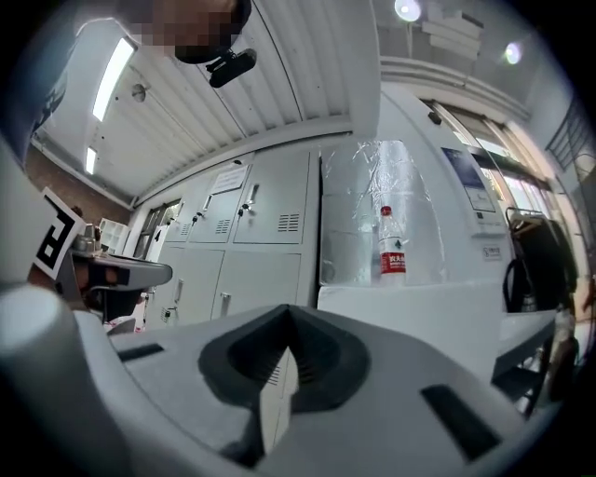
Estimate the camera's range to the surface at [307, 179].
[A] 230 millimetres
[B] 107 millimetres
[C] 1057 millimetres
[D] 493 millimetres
D

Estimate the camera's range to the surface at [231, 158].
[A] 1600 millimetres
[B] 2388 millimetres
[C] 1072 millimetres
A

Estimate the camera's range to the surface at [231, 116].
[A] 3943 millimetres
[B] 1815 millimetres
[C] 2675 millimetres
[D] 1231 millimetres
D

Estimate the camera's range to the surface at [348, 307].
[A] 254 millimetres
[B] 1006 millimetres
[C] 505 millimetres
A

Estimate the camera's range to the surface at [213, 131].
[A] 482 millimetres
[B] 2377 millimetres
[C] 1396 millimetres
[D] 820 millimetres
C

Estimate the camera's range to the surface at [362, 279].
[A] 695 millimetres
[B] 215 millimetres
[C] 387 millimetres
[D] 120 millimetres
C

